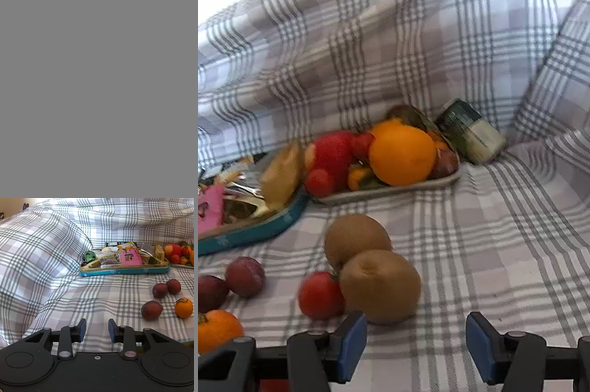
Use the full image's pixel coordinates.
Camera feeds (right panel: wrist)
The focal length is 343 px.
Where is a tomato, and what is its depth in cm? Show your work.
Pixel: (321, 294)
Edge pixels: (311, 273), (327, 320)
Span in the image = sqrt((327 - 311)^2 + (320 - 273)^2) = 50 px
Real span: about 3.6 cm
Depth = focal length * real span / span in the image = 343 * 3.6 / 50 = 24.7 cm
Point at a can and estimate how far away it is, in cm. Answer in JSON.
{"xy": [471, 130], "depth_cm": 43.8}
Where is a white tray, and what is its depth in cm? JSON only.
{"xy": [392, 189], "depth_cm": 38.0}
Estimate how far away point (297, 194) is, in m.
0.392
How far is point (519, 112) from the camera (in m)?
0.431
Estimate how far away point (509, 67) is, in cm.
40.4
